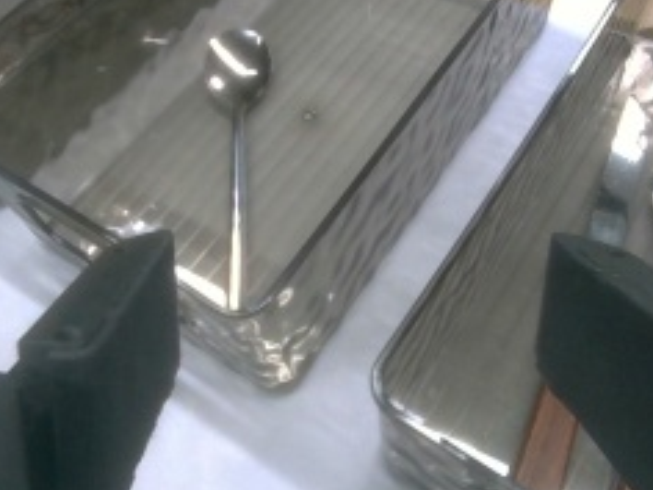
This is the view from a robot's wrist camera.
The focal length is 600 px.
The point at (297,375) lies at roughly 22.9 centimeters from the camera.
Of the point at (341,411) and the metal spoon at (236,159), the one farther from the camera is the metal spoon at (236,159).
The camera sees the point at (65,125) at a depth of 27.2 centimeters.
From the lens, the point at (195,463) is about 22.4 centimeters away.
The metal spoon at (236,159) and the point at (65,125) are 8.1 centimeters apart.
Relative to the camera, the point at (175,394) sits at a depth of 23.9 centimeters.
